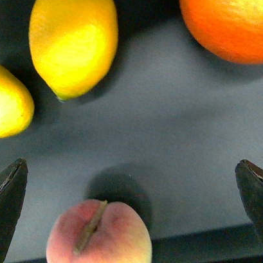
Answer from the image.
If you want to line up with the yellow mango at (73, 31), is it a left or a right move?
Hmm, left.
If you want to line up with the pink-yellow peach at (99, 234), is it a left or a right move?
Hmm, left.
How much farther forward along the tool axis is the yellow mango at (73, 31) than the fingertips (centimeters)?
Approx. 9.1 cm.
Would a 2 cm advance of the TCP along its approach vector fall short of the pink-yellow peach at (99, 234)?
Yes.
